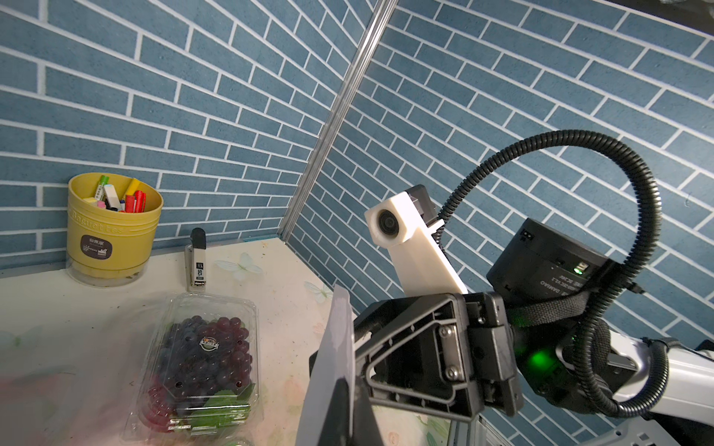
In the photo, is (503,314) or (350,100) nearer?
(503,314)

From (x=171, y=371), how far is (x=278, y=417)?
0.192 m

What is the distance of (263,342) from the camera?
51.4 centimetres

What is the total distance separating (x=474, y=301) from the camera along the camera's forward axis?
0.157m

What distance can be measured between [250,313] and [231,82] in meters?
0.428

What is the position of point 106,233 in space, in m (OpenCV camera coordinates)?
(-0.380, -0.010, 0.392)

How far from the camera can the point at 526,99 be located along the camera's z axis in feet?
1.836

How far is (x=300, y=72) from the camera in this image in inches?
24.04

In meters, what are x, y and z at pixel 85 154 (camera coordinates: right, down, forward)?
(-0.418, -0.126, 0.396)

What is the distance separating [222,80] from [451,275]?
547 mm

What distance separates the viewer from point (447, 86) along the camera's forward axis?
2.082ft

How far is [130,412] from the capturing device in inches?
13.03

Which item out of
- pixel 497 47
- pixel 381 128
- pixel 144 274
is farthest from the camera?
pixel 381 128

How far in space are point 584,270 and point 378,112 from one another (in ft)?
2.197

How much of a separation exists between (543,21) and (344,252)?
0.701 metres

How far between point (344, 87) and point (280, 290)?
0.577m

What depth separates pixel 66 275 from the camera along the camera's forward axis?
42.3 cm

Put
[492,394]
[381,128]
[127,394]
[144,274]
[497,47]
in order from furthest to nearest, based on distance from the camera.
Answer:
[381,128] → [497,47] → [144,274] → [127,394] → [492,394]

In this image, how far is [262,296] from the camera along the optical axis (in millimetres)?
609

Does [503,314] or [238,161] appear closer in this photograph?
[503,314]

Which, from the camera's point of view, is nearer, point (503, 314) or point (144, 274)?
point (503, 314)

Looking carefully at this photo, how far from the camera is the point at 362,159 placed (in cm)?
76.2

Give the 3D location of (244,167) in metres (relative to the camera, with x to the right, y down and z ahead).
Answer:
(-0.268, -0.171, 0.638)
